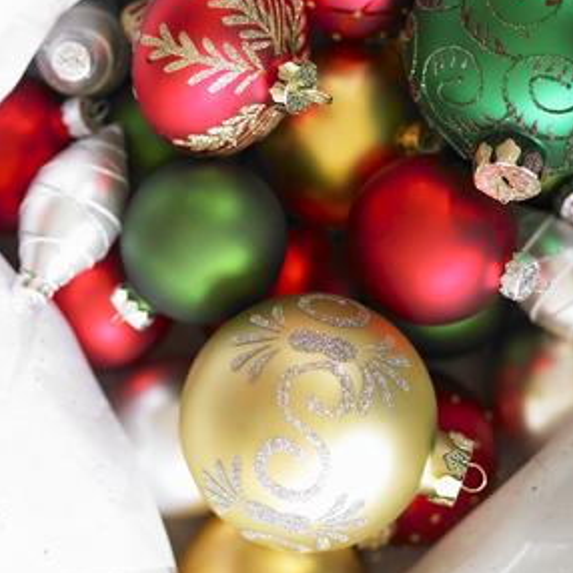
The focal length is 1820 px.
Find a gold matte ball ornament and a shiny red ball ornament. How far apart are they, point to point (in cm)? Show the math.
Gold matte ball ornament: pixel (315, 425), depth: about 57.6 cm
Shiny red ball ornament: pixel (223, 55), depth: about 57.9 cm
Offset across the image: about 12.1 cm
Depth offset = 57.9 - 57.6 = 0.3 cm
Total distance = sqrt(offset across the image^2 + depth offset^2) = sqrt(12.1^2 + 0.3^2) = 12.1 cm
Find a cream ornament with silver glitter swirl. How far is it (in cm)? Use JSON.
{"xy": [73, 213], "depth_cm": 61.3}
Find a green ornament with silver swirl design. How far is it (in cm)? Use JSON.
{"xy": [533, 53], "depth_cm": 56.6}
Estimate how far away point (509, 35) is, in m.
0.57
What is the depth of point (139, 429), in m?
0.65
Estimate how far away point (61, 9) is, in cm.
62.2
